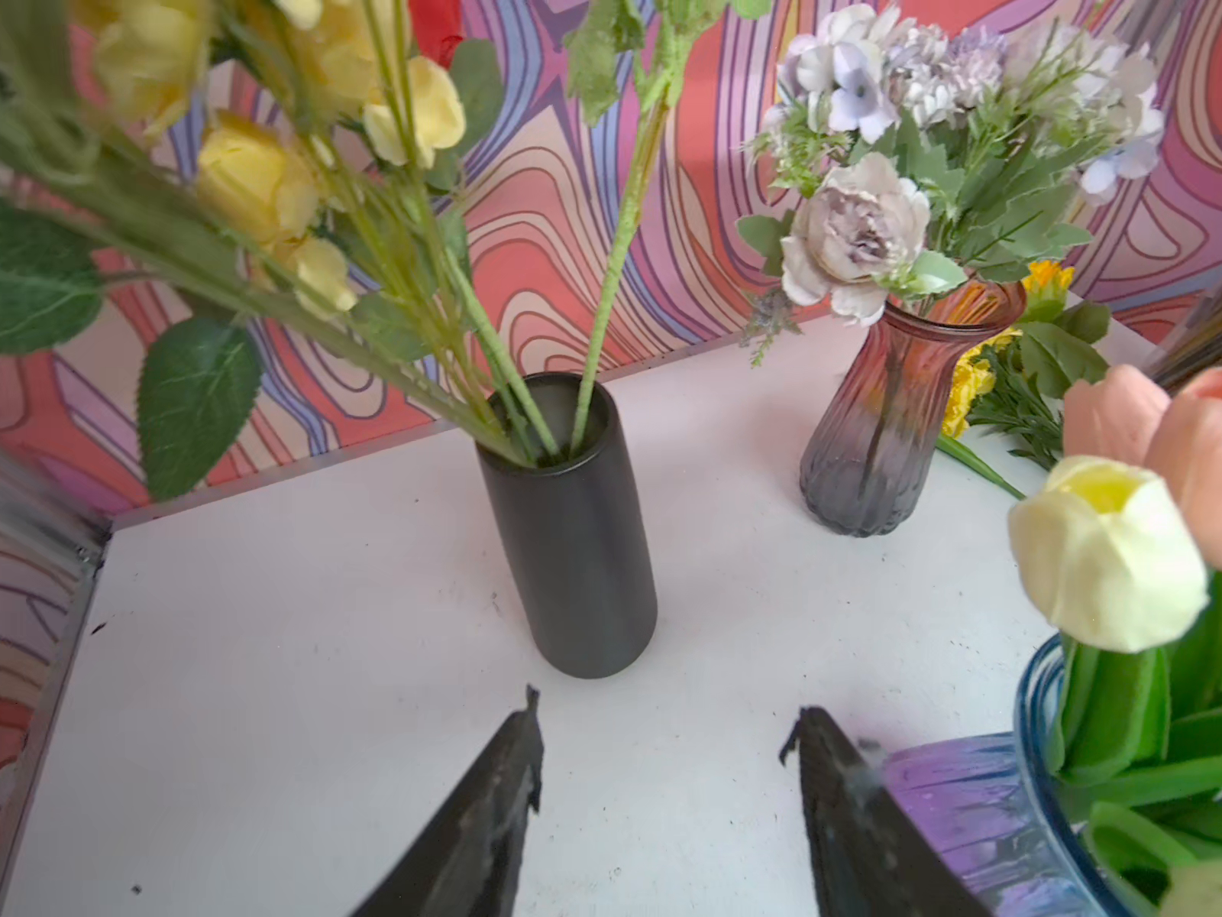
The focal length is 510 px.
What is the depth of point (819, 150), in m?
0.247
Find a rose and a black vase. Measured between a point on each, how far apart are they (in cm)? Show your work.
Rose: at (857, 237), depth ~ 22.1 cm
Black vase: at (567, 510), depth ~ 24.7 cm
Gap in the image plane ~ 17.2 cm
Depth gap = 24.7 - 22.1 = 2.6 cm
Distance = sqrt(gap in the image plane**2 + depth gap**2) = sqrt(17.2**2 + 2.6**2) = 17.4 cm
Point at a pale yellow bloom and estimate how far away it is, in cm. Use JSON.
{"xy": [257, 183], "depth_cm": 16.4}
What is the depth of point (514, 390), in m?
0.258
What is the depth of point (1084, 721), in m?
0.157
